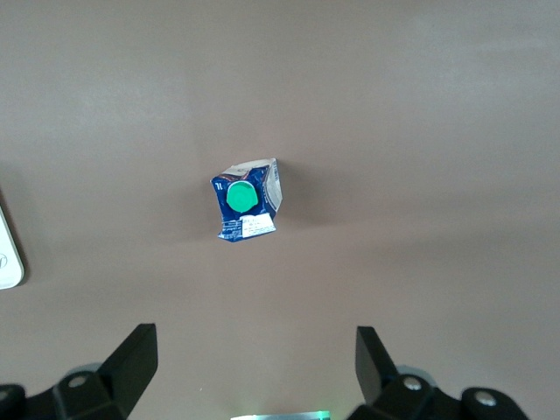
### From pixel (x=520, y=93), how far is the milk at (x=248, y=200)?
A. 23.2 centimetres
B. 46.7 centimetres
B.

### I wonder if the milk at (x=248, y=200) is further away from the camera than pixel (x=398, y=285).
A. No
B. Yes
A.

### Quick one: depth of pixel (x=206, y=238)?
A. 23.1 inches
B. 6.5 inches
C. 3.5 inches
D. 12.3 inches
A.

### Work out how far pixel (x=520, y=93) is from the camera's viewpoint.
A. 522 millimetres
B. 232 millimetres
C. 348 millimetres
A.

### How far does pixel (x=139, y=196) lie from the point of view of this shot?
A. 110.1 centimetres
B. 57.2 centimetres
B.

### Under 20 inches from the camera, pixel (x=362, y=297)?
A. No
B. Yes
A.

